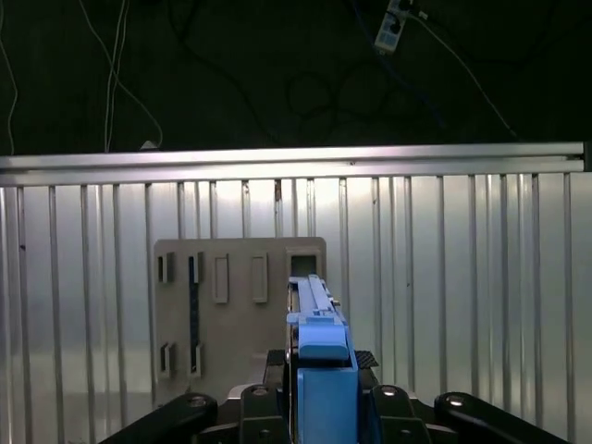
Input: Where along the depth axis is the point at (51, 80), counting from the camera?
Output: Its depth is about 4.2 feet.
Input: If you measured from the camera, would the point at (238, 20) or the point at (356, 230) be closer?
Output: The point at (356, 230), it seems.
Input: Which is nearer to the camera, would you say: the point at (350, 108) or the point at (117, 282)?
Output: The point at (117, 282) is closer.
